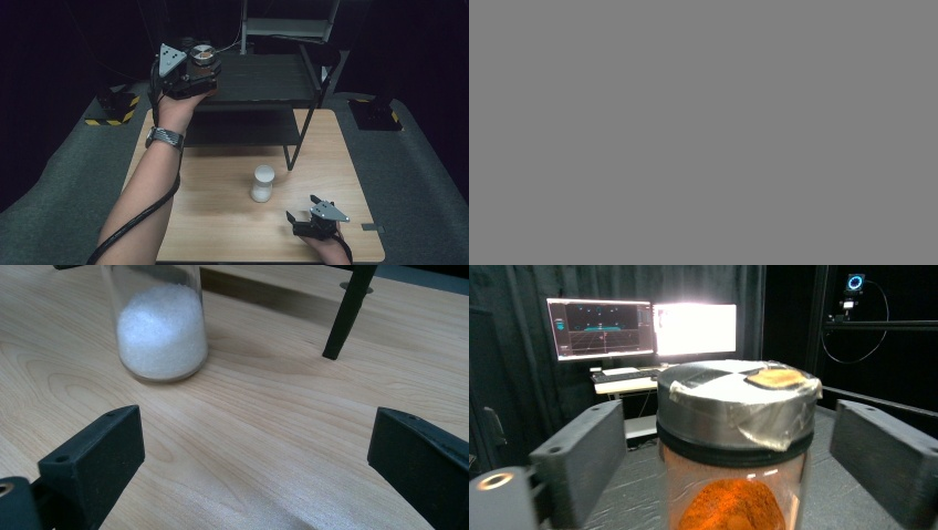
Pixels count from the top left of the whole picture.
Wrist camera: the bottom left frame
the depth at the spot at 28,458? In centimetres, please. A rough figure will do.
I'd estimate 11 centimetres.
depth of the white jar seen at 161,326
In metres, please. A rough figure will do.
I'd estimate 0.13 metres.
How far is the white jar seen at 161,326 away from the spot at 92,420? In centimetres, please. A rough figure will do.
6 centimetres or so.
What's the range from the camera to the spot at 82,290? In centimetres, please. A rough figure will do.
It's 24 centimetres away.
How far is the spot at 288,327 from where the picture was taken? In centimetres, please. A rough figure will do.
It's 21 centimetres away.
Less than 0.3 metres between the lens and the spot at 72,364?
yes
